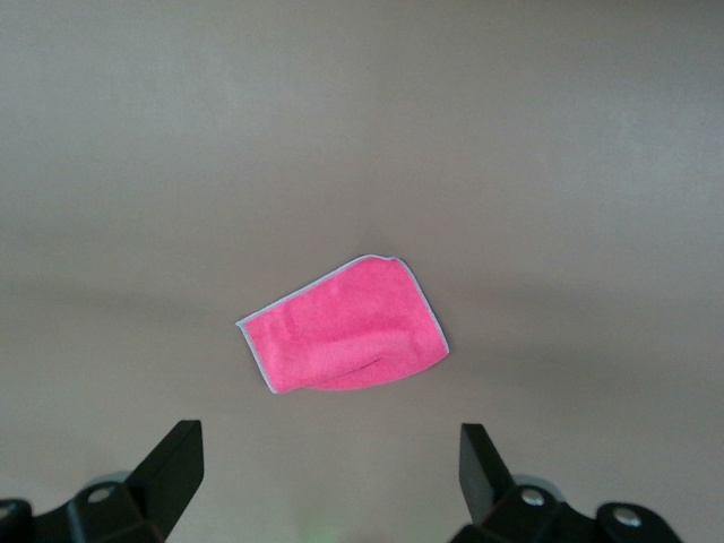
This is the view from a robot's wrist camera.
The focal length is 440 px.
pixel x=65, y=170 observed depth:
21.5 inches.
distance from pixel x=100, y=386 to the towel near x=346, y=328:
14.2 inches.
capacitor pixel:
Capacitor not found.
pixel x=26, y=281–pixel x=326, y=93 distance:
18.5 inches.
